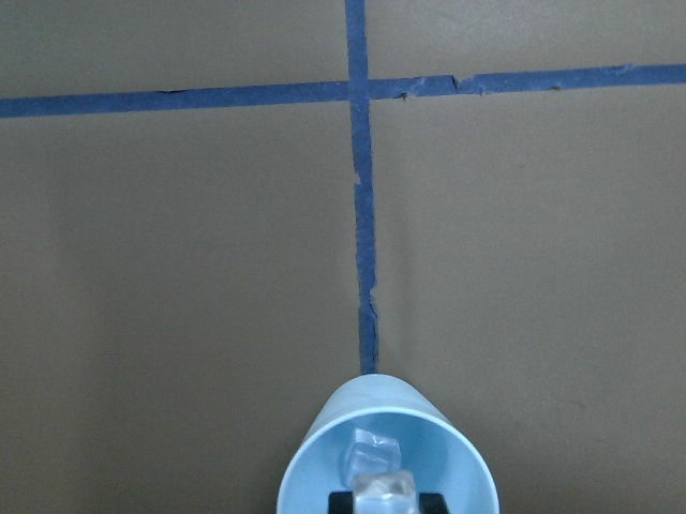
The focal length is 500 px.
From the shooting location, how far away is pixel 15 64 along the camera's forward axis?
25.2 cm

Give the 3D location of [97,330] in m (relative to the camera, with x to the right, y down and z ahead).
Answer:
(-0.128, 0.039, 0.256)

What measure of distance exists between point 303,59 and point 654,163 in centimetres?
18.3

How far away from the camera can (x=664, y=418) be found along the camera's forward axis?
0.826 ft

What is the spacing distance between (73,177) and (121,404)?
4.72 inches

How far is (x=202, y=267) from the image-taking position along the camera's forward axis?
254 millimetres

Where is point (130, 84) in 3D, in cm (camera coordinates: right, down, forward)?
(-10.9, -8.7, 25.1)

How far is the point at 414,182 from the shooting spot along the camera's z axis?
0.250m

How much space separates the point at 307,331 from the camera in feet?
0.833

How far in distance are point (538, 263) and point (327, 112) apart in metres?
0.131

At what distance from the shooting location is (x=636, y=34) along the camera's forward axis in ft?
0.805

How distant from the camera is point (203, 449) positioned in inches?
10.12

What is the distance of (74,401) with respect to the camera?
258 millimetres

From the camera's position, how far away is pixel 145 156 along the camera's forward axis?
253mm

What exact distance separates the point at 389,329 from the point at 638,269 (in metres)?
0.129

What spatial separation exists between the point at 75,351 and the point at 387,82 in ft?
0.694

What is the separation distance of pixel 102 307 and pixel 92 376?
36mm

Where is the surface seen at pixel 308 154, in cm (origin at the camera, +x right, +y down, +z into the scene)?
(-1.8, -5.1, 25.1)
